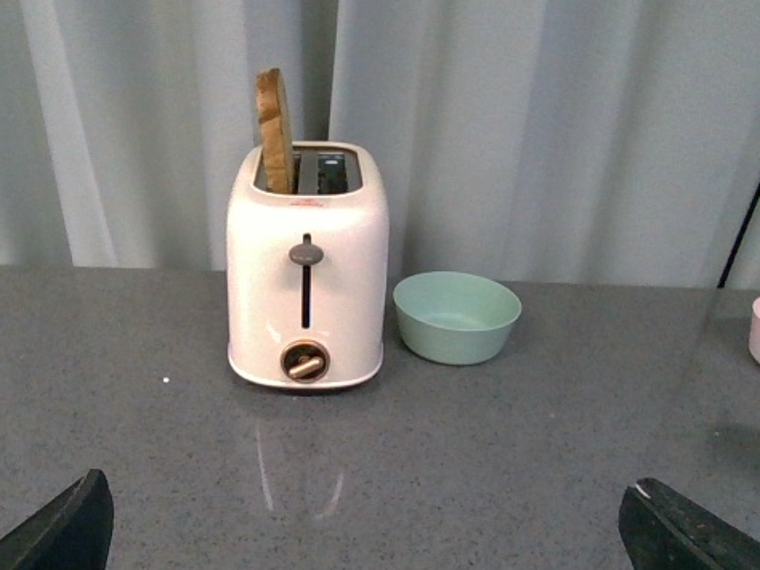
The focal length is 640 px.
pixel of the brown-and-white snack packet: Not in this picture.
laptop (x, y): No laptop in this image.
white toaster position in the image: x=308, y=275
